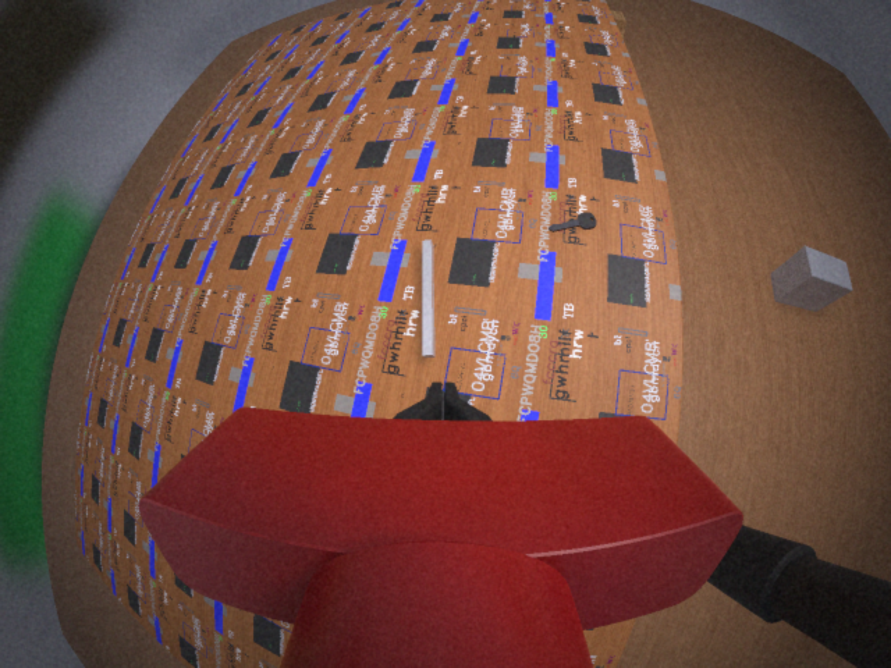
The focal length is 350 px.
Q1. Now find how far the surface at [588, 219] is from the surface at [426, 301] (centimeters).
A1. 18

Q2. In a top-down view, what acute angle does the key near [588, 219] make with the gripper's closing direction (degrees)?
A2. 13

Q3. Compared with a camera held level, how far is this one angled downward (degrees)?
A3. 70

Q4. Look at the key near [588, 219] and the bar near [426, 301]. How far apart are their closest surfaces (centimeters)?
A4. 12

